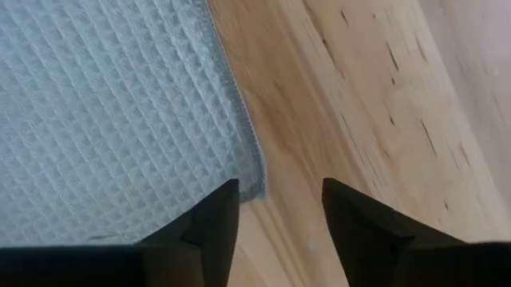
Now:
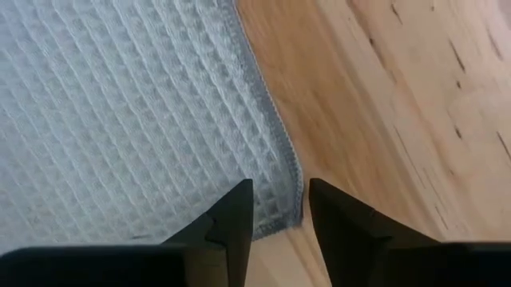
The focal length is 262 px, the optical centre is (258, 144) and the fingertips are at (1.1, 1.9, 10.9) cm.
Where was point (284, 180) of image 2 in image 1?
[247, 159]
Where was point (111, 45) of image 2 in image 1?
[93, 32]
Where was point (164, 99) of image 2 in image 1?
[143, 84]
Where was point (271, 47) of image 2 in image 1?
[239, 42]
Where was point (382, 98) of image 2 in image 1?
[332, 90]
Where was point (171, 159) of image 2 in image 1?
[148, 139]
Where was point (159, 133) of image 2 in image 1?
[137, 115]
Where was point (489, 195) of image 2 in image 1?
[414, 172]
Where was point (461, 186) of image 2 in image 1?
[394, 165]
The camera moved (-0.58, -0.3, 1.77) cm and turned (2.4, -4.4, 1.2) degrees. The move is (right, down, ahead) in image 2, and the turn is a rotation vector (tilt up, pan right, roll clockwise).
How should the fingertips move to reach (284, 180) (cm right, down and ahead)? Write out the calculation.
Same point in image 1: (247, 159)
Lens distortion: small
Corrected for the turn = (247, 159) rotated by (-2.4, 4.4, -1.2) degrees = (268, 170)
Disparity in x = 268 - 284 = -16 px
Pixels from centre = 268 - 258 = 10 px
Depth = (focal length * move right - pixels from centre * move ahead) / disparity = (262 * (-0.58) - 10 * 1.77) / (-16) = (-151.96 - 17.7) / (-16) = -169.66 / (-16) = 10.6 cm
Right of the camera = (x - centre x) * depth / focal length = (284 - 258) * 10.6 / 262 = 1.1 cm
Down from the camera = (y - centre y) * depth / focal length = (180 - 144) * 10.6 / 262 = 1.5 cm
Offset = (right, down, depth) - fingertips = (1.1, 1.5, 10.6) - (1.1, 1.9, 10.9) = (0.0, -0.4, -0.3) cm
Is that point where the fingertips would close? yes
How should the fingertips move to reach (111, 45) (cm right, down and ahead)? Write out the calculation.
Same point in image 1: (93, 32)
Lens distortion: small
Corrected for the turn = (93, 32) rotated by (-2.4, 4.4, -1.2) degrees = (120, 52)
Disparity in x = 120 - 111 = 9 px, too small to triangulate
Depth by eye: about 11.0 cm
Right of the camera = (x - centre x) * depth / focal length = (111 - 258) * 11.0 / 262 = -6.2 cm
Down from the camera = (y - centre y) * depth / focal length = (45 - 144) * 11.0 / 262 = -4.2 cm
Offset = (right, down, depth) - fingertips = (-6.2, -4.2, 11.0) - (1.1, 1.9, 10.9) = (-7.3, -6.1, 0.1) cm
Is that point where the fingertips would close? no
